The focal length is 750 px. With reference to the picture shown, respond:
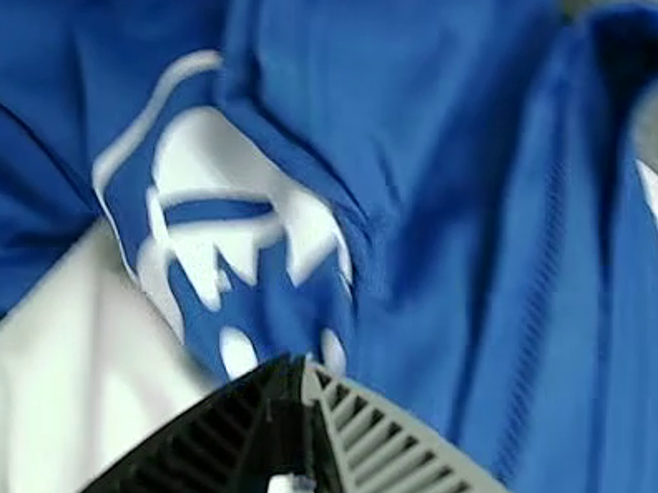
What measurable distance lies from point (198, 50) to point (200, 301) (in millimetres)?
75

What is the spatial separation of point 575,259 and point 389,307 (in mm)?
51

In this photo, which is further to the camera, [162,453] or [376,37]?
[376,37]

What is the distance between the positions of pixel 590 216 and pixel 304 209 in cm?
7.7

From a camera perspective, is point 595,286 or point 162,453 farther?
point 595,286

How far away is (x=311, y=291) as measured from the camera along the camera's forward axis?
0.638 ft

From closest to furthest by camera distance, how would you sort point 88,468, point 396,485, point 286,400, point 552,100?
point 396,485, point 286,400, point 88,468, point 552,100

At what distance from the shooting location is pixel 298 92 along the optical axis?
20.2 centimetres

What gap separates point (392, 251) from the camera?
20.1 cm

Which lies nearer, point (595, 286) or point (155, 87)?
point (595, 286)

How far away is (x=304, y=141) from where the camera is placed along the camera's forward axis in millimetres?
202

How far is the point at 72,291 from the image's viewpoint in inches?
8.38

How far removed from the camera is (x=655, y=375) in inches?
7.53

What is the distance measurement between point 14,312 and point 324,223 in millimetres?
95

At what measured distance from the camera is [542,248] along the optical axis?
0.651 feet

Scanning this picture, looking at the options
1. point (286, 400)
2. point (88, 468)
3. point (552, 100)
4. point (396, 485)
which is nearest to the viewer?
point (396, 485)

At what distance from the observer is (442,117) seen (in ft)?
0.691

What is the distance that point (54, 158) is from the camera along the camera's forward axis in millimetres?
227

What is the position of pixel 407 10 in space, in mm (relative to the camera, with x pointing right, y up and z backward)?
(22, 64, -207)

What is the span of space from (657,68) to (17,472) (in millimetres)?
209

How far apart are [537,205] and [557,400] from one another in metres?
0.053

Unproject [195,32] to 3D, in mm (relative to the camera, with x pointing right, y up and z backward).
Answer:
(-39, 62, -220)

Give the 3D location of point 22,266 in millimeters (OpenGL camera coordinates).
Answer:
(-92, -6, -227)
